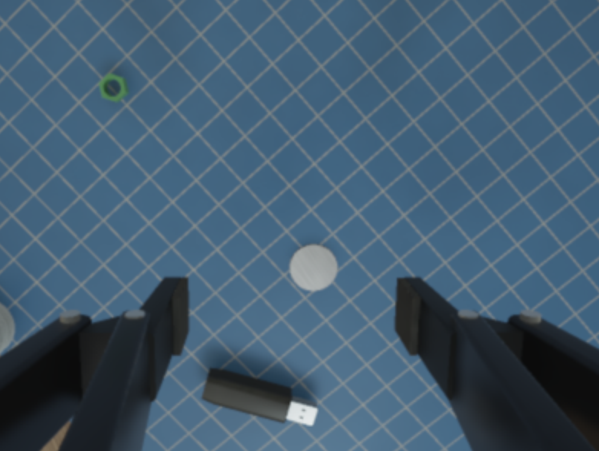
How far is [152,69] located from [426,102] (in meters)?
0.110

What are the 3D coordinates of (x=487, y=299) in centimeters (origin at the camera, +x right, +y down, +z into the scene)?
(8.0, 3.2, 23.8)

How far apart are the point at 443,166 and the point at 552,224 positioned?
52mm

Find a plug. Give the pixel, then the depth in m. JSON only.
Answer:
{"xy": [256, 398], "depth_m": 0.232}

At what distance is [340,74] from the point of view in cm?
21.5

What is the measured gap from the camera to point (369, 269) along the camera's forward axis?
9.19 inches

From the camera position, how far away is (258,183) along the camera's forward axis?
0.735ft

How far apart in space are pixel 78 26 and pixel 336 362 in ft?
0.576

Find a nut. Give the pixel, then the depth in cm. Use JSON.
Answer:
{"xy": [104, 88], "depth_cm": 21.0}

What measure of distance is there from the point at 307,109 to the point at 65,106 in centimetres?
9.8

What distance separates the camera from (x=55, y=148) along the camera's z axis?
0.716 ft

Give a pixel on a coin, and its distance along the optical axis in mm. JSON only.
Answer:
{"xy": [313, 267], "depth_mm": 231}

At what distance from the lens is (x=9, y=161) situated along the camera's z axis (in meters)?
0.219

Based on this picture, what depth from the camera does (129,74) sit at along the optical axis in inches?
8.37

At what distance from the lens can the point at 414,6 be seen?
21.0 centimetres

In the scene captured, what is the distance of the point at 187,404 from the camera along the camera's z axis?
9.66 inches

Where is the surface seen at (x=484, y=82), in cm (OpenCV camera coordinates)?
(7.3, -5.7, 21.7)
